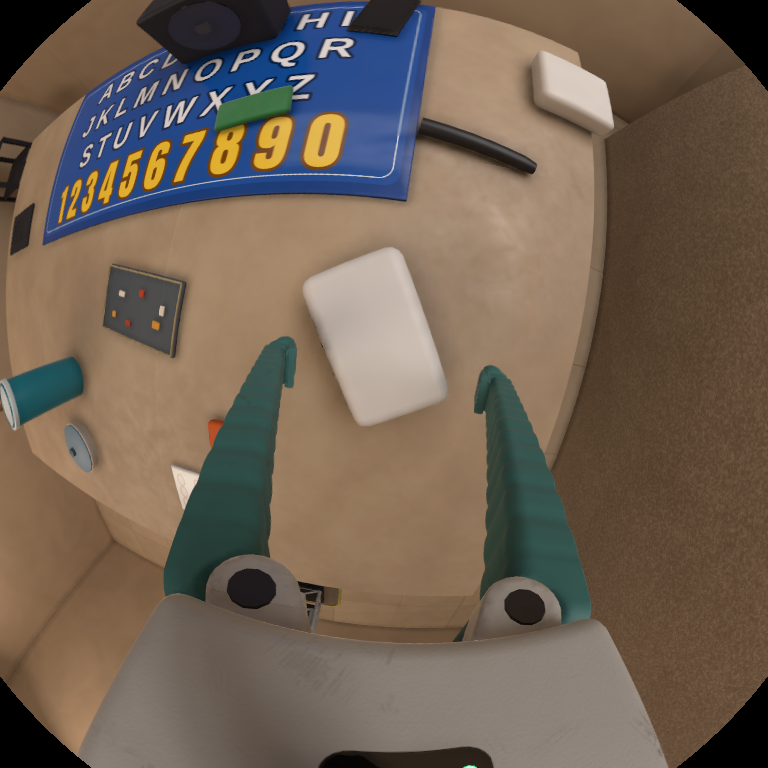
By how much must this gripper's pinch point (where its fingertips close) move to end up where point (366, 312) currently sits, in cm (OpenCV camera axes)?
(-2.2, -6.2, -0.2)

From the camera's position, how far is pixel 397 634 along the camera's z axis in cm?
167.8

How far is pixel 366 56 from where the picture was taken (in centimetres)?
24.4

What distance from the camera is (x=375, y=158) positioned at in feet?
1.008

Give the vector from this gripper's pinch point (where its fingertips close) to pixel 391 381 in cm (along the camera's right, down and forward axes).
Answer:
(0.5, 1.0, 1.9)

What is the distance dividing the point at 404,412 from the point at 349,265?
17.6 cm

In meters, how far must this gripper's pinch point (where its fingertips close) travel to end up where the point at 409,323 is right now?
0.056

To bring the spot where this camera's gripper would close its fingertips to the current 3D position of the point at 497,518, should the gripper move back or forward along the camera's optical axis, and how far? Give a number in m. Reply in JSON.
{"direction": "back", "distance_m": 0.211}

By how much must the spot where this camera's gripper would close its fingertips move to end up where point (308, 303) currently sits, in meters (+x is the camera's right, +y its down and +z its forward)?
(-0.086, -0.075, 0.001)

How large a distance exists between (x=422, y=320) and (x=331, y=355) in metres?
0.107

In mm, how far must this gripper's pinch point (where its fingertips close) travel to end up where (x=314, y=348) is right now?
140

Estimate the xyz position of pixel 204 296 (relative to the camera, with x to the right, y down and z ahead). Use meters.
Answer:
(-0.274, -0.134, 0.373)

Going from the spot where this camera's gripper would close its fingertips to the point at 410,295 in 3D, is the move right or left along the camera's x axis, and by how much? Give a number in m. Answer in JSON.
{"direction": "right", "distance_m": 0.024}

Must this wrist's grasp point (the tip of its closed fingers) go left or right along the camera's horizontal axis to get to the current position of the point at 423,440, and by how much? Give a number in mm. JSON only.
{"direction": "right", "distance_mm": 56}

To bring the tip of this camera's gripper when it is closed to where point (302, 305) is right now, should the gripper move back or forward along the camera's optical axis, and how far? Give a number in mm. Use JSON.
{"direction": "forward", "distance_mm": 74}

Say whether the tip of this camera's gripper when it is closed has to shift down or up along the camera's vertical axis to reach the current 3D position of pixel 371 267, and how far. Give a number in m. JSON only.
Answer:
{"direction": "up", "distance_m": 0.108}

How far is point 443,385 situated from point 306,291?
0.185 metres

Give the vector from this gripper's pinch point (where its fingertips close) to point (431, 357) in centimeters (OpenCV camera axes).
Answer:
(4.9, -1.6, 1.2)

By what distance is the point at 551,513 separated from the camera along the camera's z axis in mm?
78

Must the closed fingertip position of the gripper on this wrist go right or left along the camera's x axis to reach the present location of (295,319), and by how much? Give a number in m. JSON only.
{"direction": "left", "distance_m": 0.126}
